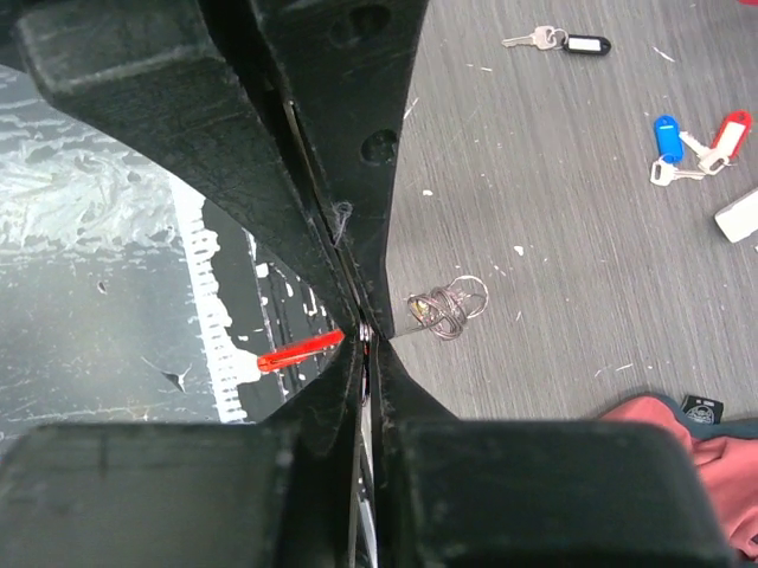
Determine whether the dull red cloth @ (725, 460) is within 20 centimetres of the end-effector fingertips. True or false? Answer: True.
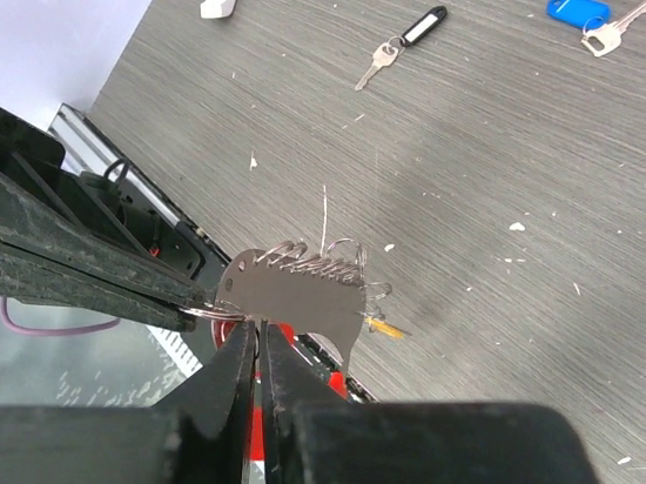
Determine whether the blue-tagged key @ (592, 13) is within 80 centimetres of the end-effector fingertips. True or false? Answer: True.
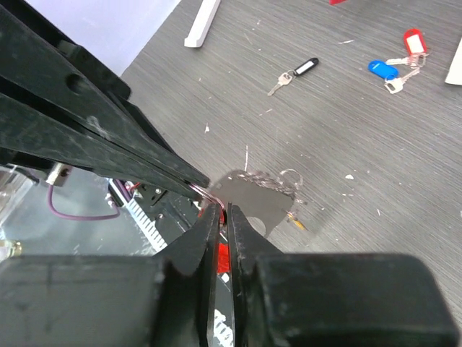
Determine whether the blue-tagged key @ (388, 72) is within 30 centimetres of the end-effector fingertips. True or false? Answer: False.
